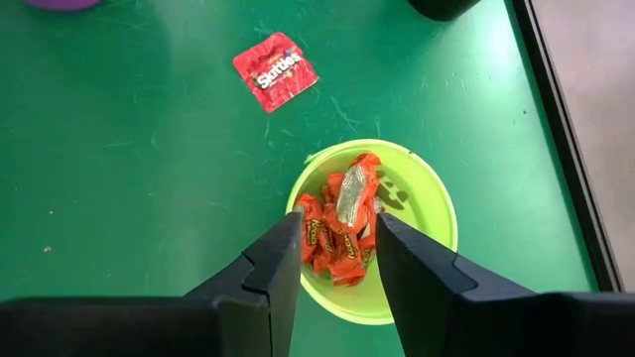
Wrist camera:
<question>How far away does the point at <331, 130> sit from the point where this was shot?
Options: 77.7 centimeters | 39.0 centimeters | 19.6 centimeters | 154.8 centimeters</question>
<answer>39.0 centimeters</answer>
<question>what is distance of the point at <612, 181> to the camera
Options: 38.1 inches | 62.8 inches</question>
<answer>62.8 inches</answer>
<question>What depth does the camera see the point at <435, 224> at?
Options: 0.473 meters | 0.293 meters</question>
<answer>0.293 meters</answer>
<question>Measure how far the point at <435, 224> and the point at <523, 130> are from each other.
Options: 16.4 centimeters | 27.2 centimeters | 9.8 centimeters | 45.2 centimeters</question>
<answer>27.2 centimeters</answer>
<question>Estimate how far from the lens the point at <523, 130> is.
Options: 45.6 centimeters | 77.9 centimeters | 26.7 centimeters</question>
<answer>45.6 centimeters</answer>
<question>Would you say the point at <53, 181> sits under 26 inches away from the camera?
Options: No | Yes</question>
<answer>Yes</answer>
